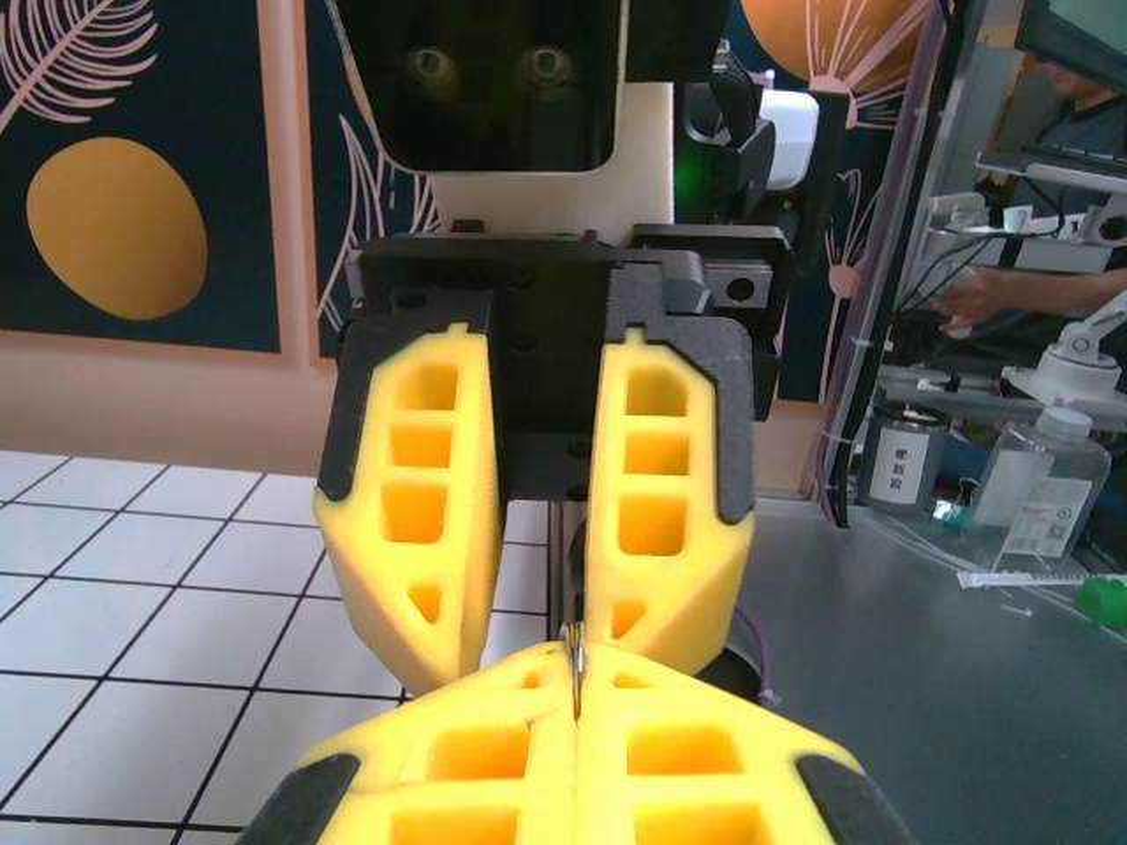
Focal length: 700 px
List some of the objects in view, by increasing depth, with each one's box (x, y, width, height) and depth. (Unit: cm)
- green cap: [1076, 577, 51, 51], 62.3 cm
- clear plastic bottle: [963, 407, 148, 163], 65.6 cm

